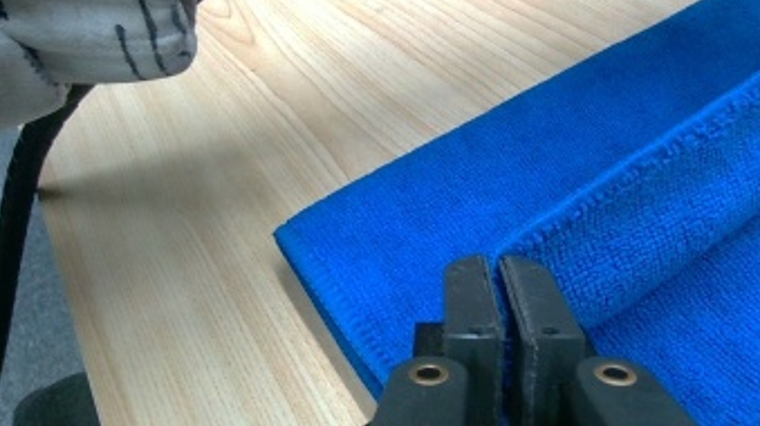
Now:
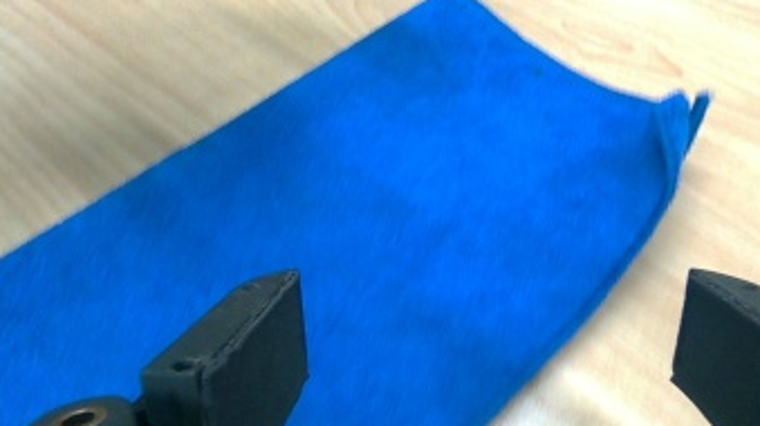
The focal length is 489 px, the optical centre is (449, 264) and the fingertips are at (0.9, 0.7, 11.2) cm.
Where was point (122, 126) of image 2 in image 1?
[541, 47]
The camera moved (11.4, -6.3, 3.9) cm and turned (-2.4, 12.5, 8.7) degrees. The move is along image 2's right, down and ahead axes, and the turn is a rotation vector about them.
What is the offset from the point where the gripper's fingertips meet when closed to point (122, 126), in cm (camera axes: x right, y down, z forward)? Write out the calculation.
Match in image 1: (541, 47)
Lens distortion: small
Without the rotation = (541, 47) rotated by (2.4, -12.5, -8.7) degrees = (399, 21)
Parallax in x = 399 − 122 = 277 px
Pixels from centre = 399 − 449 = -50 px
Depth = (focal length × move right − pixels from centre × move ahead) ÷ parallax = (489 × 11.4 − (-50) × 3.9) ÷ 277 = (5574.6 − (-195)) ÷ 277 = 5769.6 ÷ 277 = 20.8 cm
Right of the camera ≈ -14.1 cm
Down from the camera ≈ -5.9 cm
From the fingertips = (right, down, depth) − fingertips = (-14.1, -5.9, 20.8) − (0.9, 0.7, 11.2) = (-15.0, -6.6, 9.6) cm
Between the fingers? no
